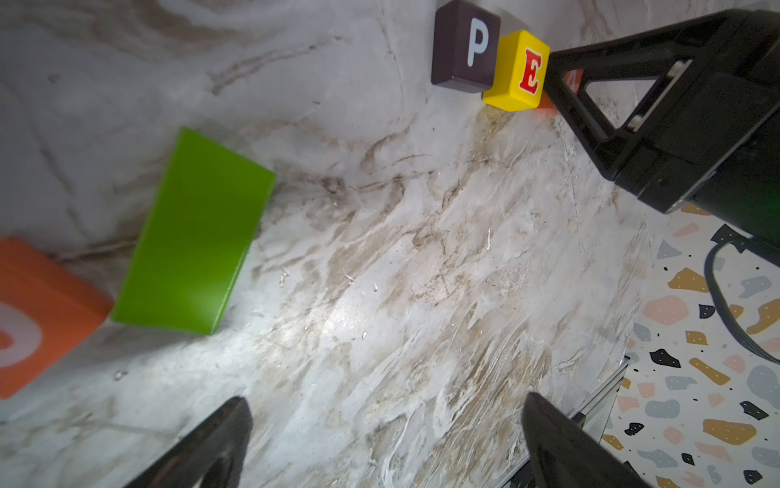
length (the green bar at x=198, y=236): 6 cm.
